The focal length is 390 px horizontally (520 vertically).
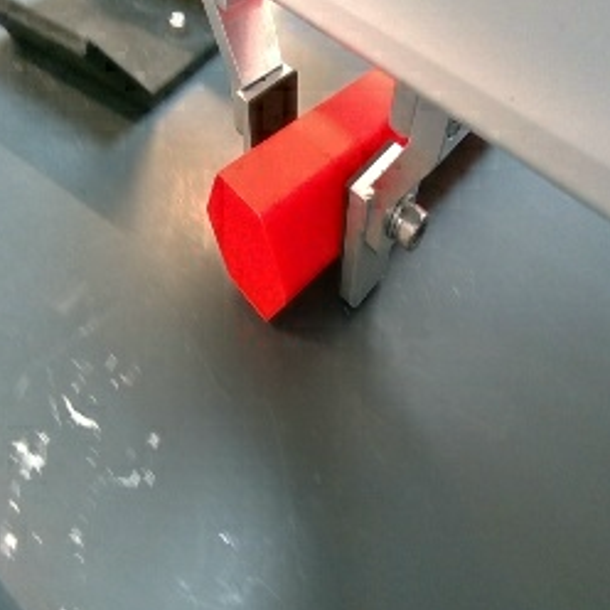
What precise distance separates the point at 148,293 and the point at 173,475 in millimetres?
54

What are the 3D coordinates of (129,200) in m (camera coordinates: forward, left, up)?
(0.164, 0.076, 0.034)

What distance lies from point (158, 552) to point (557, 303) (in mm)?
151

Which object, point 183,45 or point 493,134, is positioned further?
point 183,45

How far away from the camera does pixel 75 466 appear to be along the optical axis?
111 millimetres

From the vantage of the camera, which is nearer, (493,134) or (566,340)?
(493,134)

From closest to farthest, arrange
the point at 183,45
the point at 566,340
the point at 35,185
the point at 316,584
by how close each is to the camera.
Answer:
the point at 316,584
the point at 566,340
the point at 35,185
the point at 183,45

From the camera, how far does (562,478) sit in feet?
0.378

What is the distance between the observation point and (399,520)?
108mm

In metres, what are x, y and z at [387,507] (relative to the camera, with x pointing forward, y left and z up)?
(0.109, -0.023, -0.043)

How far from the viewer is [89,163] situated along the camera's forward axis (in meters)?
0.175

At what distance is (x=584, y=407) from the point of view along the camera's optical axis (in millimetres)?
126

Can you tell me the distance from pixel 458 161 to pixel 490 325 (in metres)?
0.073

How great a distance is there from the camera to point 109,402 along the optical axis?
0.121 m

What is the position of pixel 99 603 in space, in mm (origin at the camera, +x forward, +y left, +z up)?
(95, 52, -57)

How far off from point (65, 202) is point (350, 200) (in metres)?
0.127

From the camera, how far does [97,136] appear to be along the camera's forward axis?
0.605 feet

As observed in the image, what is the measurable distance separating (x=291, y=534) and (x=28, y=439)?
0.083m

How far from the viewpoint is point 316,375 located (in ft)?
0.421

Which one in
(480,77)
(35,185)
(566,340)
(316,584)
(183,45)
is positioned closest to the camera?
(480,77)

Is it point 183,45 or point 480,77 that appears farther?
point 183,45

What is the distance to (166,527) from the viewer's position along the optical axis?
0.342ft

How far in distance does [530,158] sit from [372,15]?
0.118ft
